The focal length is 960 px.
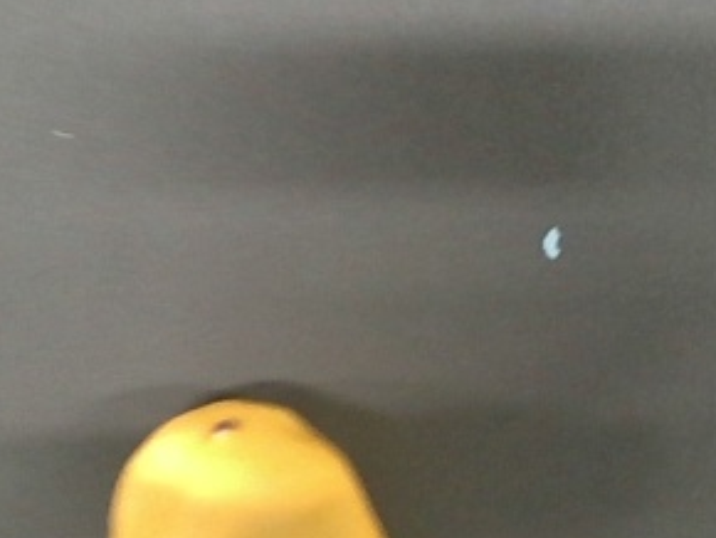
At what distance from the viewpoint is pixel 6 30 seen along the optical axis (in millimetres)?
195

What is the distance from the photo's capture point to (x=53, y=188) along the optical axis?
206 millimetres

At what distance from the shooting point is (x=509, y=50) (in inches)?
7.83

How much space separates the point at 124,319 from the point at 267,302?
33mm

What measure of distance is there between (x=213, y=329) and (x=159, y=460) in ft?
0.108

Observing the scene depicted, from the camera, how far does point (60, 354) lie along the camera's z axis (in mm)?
219

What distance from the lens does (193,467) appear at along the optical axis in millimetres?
197

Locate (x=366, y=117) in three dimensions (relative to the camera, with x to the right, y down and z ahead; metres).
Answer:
(0.002, -0.032, 0.203)

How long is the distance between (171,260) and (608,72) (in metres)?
0.102

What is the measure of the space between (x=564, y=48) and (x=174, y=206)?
8.9 centimetres

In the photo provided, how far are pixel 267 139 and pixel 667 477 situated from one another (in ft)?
0.422

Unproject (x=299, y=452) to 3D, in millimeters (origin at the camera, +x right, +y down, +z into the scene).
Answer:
(-12, 39, 203)

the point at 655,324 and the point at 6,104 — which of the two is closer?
the point at 6,104

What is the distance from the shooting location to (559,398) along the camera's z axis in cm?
22.7

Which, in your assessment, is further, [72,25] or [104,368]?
[104,368]

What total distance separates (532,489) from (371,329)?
2.34 inches

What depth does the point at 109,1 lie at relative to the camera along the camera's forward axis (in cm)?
19.3

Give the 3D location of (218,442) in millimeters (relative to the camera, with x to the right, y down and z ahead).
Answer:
(-29, 36, 199)

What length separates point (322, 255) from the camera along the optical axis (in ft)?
0.699

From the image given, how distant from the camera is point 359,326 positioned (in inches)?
8.63

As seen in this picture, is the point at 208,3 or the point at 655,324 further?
the point at 655,324
